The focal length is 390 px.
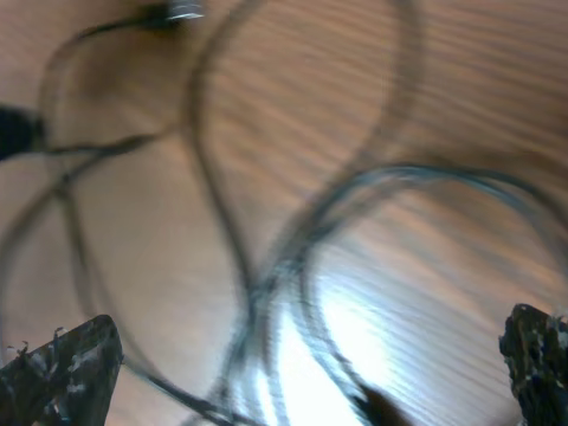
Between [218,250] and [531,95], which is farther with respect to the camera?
[218,250]

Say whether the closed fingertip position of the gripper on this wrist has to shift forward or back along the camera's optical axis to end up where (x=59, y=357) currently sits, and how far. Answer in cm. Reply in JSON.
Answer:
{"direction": "back", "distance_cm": 1.9}

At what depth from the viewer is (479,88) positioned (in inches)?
6.92

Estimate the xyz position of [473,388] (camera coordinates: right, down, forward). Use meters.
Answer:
(0.089, 0.082, 0.174)

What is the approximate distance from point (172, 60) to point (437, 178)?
0.618 ft

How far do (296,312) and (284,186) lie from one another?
0.236 feet

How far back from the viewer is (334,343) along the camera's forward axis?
0.674 feet

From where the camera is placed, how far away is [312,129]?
21.3cm

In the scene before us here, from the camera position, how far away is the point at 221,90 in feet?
0.79

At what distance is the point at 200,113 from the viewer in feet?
0.82

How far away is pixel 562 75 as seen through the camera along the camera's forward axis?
0.16m

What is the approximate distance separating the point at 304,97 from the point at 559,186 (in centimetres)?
13.3

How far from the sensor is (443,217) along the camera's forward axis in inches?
7.17

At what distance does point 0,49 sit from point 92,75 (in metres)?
0.13

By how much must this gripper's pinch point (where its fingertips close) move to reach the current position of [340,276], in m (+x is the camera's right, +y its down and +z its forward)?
(0.026, -0.001, 0.110)

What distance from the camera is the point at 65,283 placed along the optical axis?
30.4cm

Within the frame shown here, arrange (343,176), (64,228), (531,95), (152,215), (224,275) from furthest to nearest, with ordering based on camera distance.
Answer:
1. (64,228)
2. (152,215)
3. (224,275)
4. (343,176)
5. (531,95)

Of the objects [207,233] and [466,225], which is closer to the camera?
[466,225]

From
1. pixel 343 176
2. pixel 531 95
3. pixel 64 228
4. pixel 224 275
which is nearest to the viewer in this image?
pixel 531 95

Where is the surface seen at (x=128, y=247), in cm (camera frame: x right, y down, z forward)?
(-10.9, 2.5, 27.4)

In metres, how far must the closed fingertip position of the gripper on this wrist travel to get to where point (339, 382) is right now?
0.12

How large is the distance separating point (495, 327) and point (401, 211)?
68 mm

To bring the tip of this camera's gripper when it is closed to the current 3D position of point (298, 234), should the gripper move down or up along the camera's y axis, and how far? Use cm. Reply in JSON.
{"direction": "up", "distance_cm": 2.2}

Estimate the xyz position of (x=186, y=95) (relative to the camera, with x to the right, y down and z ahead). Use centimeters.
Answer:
(-6.4, -7.7, 25.4)

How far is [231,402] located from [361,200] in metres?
0.14

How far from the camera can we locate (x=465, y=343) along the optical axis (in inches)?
6.94
